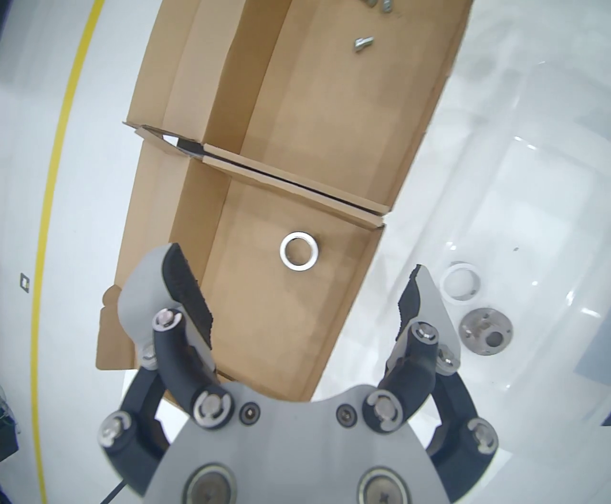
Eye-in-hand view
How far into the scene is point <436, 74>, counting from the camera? 23.9 centimetres
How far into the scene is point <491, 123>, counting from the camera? 23.4 centimetres
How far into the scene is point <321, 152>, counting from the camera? 28.0 centimetres
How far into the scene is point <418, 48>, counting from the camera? 23.9 centimetres
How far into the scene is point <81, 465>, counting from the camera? 165.7 centimetres
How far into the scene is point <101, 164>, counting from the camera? 124.5 centimetres
